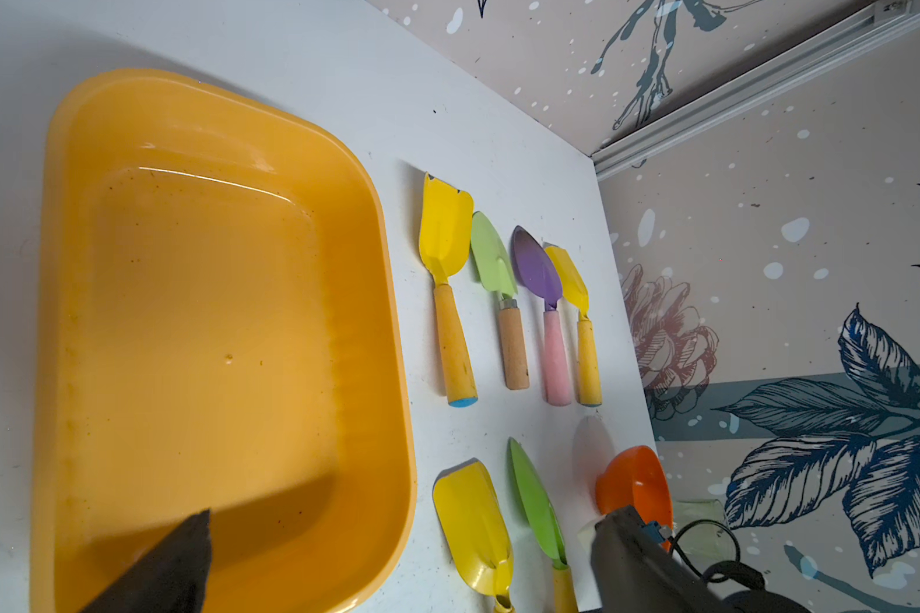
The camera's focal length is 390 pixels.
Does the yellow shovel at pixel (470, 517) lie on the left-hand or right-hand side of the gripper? right
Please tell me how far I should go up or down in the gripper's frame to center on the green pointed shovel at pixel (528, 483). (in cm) down 22.3 centimeters
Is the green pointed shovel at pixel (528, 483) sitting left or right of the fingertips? right
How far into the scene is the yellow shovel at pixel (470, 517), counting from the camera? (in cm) roughly 32.0 centimeters
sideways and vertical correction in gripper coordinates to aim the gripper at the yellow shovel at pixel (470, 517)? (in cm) right 5.1 centimeters, down 20.0 centimeters
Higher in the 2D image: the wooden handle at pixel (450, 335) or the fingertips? the wooden handle at pixel (450, 335)
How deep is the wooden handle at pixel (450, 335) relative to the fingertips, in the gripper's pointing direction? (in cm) roughly 23.2 centimeters
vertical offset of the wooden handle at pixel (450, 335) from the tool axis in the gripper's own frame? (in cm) down 8.6 centimeters
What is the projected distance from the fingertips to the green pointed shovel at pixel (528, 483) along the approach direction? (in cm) roughly 20.2 centimeters
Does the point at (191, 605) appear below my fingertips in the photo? yes
